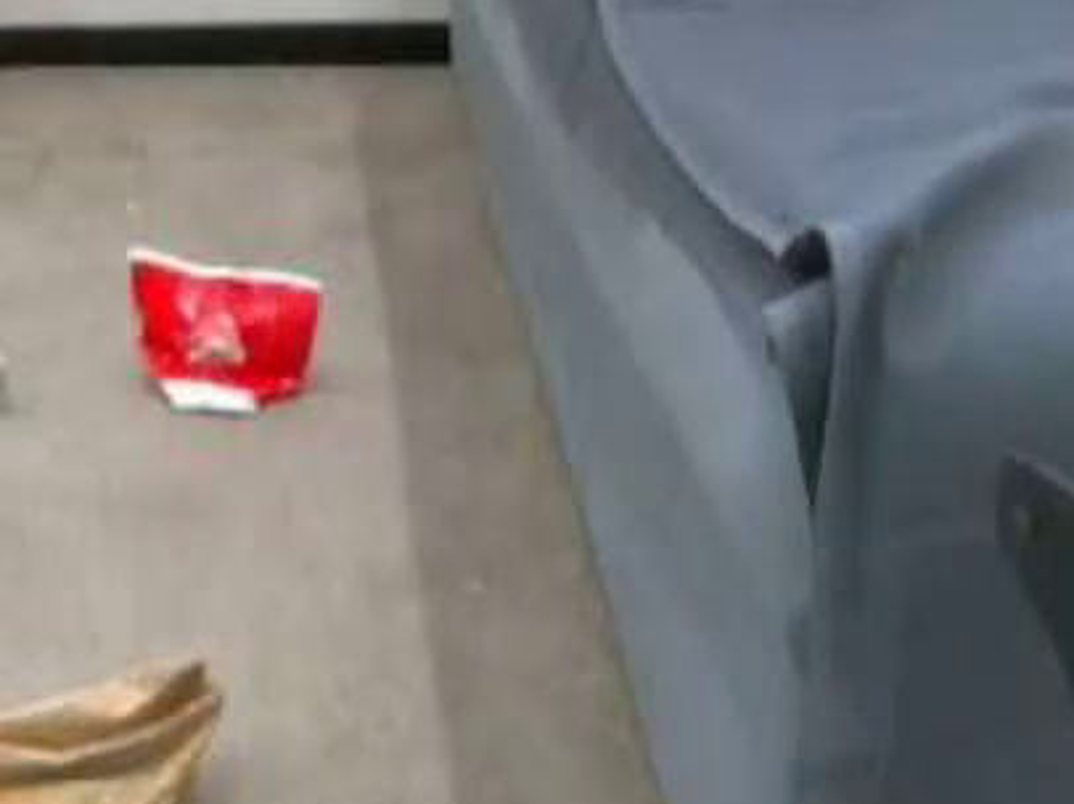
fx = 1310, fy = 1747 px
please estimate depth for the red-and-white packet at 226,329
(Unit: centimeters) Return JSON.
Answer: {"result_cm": 108.1}
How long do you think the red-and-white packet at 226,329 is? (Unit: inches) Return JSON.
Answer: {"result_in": 5.7}
